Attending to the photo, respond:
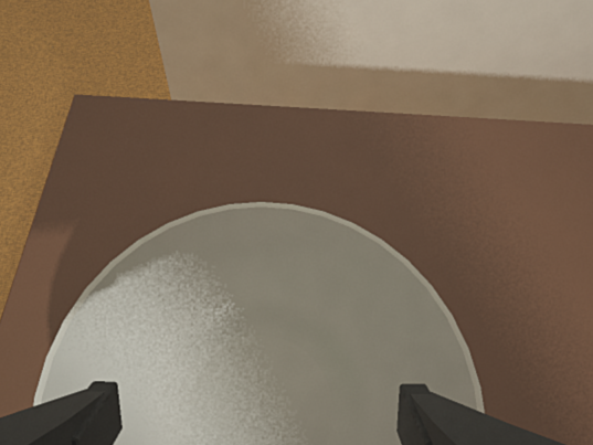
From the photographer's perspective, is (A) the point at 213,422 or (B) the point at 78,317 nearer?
(B) the point at 78,317

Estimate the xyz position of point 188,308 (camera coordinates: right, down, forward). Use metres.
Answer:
(-0.062, 0.050, 0.245)

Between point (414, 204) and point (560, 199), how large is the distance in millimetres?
111

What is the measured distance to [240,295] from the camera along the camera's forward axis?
0.256 m

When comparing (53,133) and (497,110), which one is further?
(53,133)

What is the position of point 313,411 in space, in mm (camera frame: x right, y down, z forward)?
(9, 105, 238)

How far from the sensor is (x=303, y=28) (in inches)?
24.18

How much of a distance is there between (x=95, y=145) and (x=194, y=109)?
80mm

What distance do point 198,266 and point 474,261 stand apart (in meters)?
0.185

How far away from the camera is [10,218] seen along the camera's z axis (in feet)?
4.116

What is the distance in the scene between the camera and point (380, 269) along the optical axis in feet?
0.764

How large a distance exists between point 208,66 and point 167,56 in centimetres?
6.2

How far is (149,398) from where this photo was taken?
225mm

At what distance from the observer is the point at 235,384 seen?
0.241 m

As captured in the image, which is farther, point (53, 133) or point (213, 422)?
point (53, 133)

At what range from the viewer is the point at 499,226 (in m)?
0.314

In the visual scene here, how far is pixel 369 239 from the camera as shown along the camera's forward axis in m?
0.227
